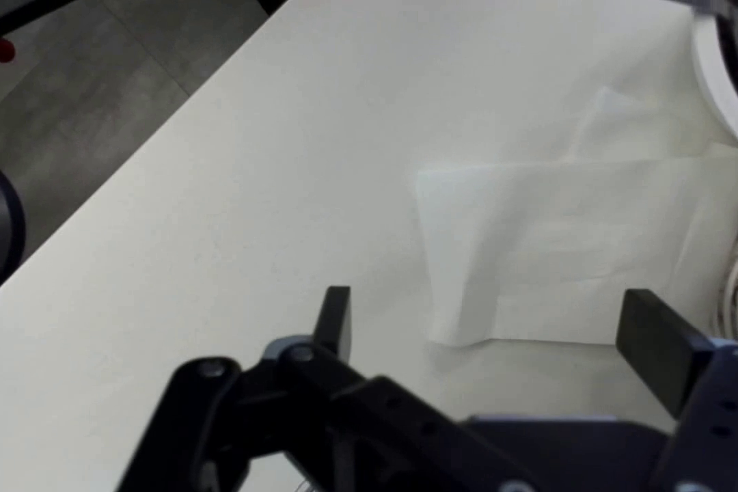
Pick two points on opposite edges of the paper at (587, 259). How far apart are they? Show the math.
Physical span ≈ 10.5 cm
Endpoints: (586, 118), (588, 342)
Span in pixels = √((588 − 586)² + (342 − 118)²) = 224 px
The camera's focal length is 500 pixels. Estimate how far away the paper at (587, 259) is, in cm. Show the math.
Distance = focal length × physical span / span in pixels = 500 × 10.5 / 224 = 23.4 cm
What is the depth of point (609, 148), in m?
0.231
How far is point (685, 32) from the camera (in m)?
0.227
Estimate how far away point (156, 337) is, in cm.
24.8
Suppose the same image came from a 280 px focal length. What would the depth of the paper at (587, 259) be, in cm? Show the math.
Distance = focal length × physical span / span in pixels = 280 × 10.5 / 224 = 13.1 cm
